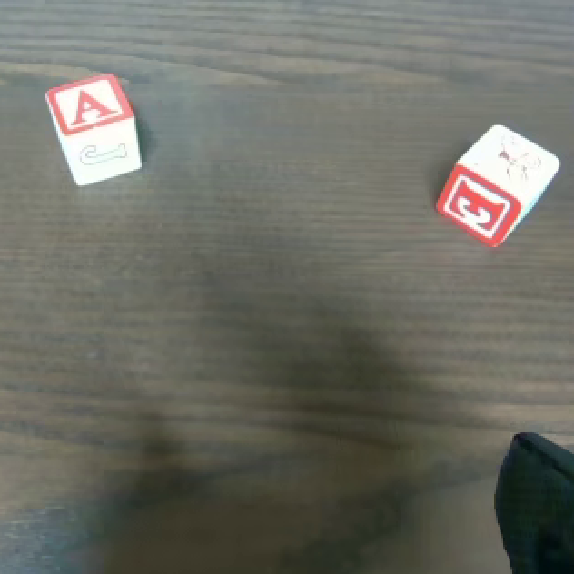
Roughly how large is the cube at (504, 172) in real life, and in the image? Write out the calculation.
True span ≈ 4.1 cm
Edges: (465, 228), (527, 140)
Span in pixels = √((527 - 465)² + (228 - 140)²) = 108 px
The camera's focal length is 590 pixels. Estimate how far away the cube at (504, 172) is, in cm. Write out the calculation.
Distance from the camera = focal length · true span / span in pixels = 590 · 4.1 / 108 = 22.4 cm
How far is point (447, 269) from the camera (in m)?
0.233
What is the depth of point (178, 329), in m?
0.217
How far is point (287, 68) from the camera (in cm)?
29.9
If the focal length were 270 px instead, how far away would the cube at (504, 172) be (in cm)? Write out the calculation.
Distance from the camera = focal length · true span / span in pixels = 270 · 4.1 / 108 = 10.2 cm
